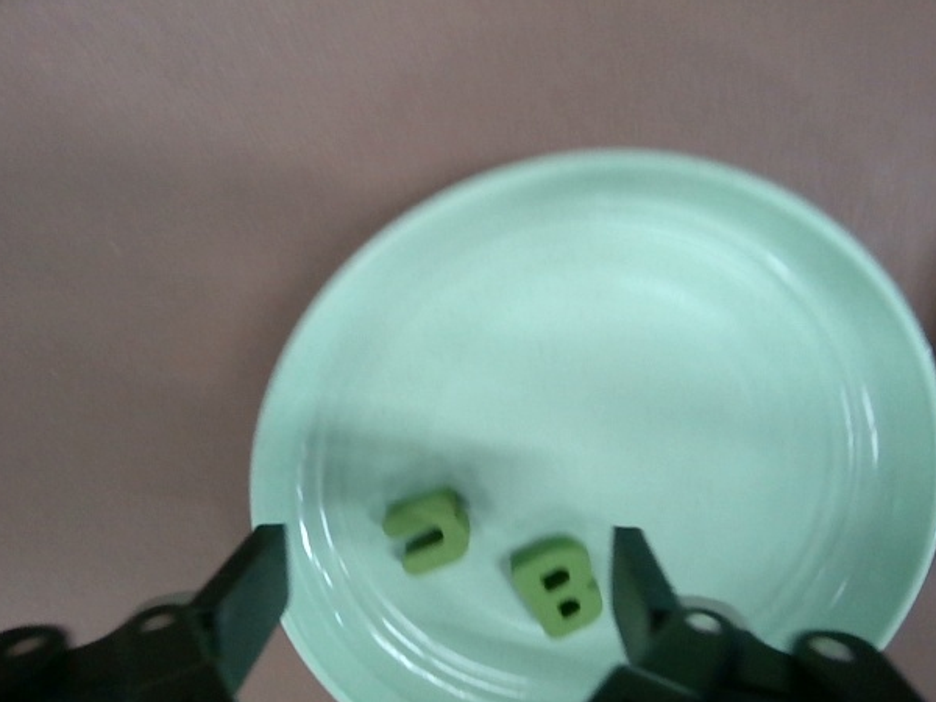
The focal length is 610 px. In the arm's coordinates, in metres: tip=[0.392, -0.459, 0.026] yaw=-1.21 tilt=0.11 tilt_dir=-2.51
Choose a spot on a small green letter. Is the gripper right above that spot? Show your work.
Small green letter: pixel (553, 571)
Spot straight below the gripper: (451, 524)
Error right in the image ≈ 0.031 m
Error up in the image ≈ -0.019 m
Image right, in the arm's axes = (cos(yaw), sin(yaw)) = (cos(-1.21), sin(-1.21)) = (0.353, -0.936)
Image up, in the arm's axes = (-sin(yaw), cos(yaw)) = (0.936, 0.353)
Move = error right × image right + error up × image up = 0.031 × (0.353, -0.936) + (-0.019) × (0.936, 0.353) = (-0.007, -0.036) m
Target = tip + move = (0.392, -0.459) + (-0.007, -0.036) = (0.385, -0.495) m
Length of the move = √((-0.007)² + (-0.036)²) = 0.037 m
Lined up (within 0.02 m)? 0.037 ≥ 0.02, so no
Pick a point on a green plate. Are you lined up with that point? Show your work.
Green plate: pixel (592, 342)
Spot straight below the gripper: (451, 524)
Error right in the image ≈ 0.044 m
Error up in the image ≈ 0.055 m
Image right, in the arm's axes = (cos(yaw), sin(yaw)) = (cos(-1.21), sin(-1.21)) = (0.353, -0.936)
Image up, in the arm's axes = (-sin(yaw), cos(yaw)) = (0.936, 0.353)
Move = error right × image right + error up × image up = 0.044 × (0.353, -0.936) + 0.055 × (0.936, 0.353) = (0.067, -0.022) m
Target = tip + move = (0.392, -0.459) + (0.067, -0.022) = (0.459, -0.481) m
Length of the move = √(0.067² + (-0.022)²) = 0.071 m
Lined up (within 0.02 m)? 0.071 ≥ 0.02, so no
